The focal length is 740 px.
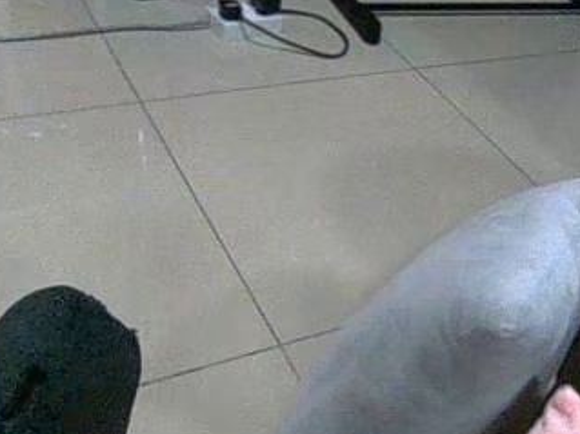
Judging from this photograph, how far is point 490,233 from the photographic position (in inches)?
21.87

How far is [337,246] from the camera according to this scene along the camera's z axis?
1.010m

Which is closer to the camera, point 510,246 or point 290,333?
point 510,246

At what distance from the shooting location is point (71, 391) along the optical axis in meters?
0.078

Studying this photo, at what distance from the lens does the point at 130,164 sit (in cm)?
109.3

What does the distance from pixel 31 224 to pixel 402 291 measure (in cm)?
58.0

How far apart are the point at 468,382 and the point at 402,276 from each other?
13.8 centimetres

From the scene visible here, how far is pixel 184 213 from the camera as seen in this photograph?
40.42 inches

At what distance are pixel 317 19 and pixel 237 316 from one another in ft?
2.622

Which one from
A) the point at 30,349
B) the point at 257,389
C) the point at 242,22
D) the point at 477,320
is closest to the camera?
the point at 30,349

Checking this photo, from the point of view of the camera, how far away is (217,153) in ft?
3.726

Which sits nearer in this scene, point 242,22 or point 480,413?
point 480,413

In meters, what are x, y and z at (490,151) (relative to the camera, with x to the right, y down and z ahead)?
(0.335, -0.107, 1.225)

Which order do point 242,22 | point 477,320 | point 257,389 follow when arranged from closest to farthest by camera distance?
point 477,320 → point 257,389 → point 242,22

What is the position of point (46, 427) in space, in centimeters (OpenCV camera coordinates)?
(-2.3, 2.0, 7.1)

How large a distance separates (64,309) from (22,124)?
111.7cm

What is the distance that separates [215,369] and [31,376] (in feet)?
2.577

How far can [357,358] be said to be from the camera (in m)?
0.606

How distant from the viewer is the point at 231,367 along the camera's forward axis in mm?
845

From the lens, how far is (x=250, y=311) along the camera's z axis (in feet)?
2.981

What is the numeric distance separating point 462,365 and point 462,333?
0.025 m

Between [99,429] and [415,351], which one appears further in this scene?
[415,351]

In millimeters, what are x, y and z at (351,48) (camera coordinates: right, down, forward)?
(121, -318, 1431)
